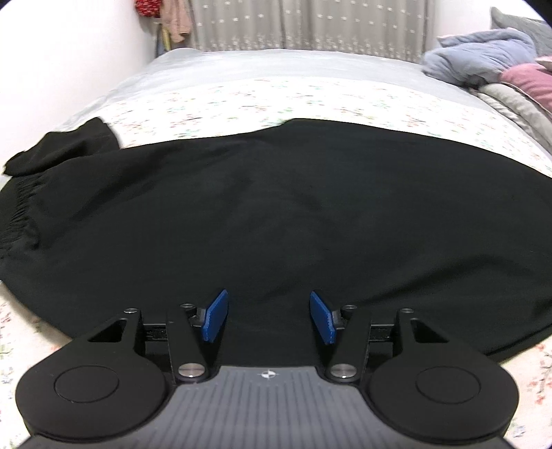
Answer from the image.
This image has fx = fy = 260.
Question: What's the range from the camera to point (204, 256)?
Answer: The range from the camera to point (204, 256) is 6.7 inches.

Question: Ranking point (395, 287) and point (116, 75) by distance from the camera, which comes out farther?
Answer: Between point (116, 75) and point (395, 287), the one that lies farther from the camera is point (116, 75).

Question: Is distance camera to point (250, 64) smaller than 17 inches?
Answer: no

